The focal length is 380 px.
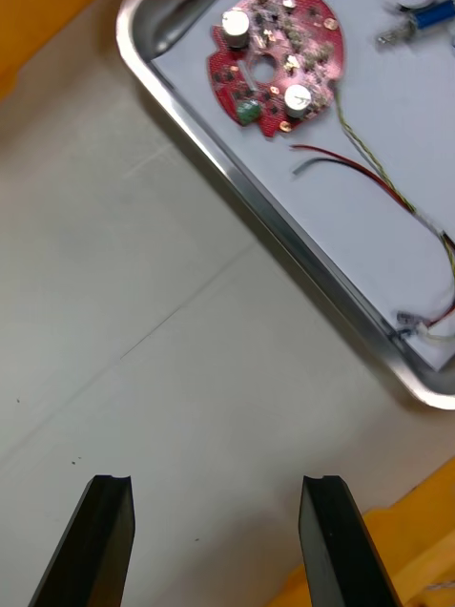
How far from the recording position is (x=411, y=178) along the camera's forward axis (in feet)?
0.887

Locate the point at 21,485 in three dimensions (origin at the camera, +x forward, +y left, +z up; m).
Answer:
(0.274, 0.154, -0.136)

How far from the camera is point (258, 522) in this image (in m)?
0.276

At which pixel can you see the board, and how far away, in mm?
(275,62), 259 mm

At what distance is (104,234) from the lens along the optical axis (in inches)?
10.42

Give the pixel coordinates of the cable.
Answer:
(380, 180)

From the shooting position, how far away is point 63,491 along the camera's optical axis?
275 millimetres

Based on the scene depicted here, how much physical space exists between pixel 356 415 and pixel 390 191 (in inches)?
6.46

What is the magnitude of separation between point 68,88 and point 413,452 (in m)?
0.364

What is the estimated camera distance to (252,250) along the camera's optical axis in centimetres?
27.0

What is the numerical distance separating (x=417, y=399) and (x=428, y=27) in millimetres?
258

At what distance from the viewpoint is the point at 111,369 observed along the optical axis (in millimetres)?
270

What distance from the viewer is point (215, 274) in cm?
26.9

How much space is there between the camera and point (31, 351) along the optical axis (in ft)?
0.879

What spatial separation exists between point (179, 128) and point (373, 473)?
28.8 cm

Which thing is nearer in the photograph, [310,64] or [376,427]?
[310,64]

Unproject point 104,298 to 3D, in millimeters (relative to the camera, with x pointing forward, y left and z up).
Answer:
(267, 88, 4)
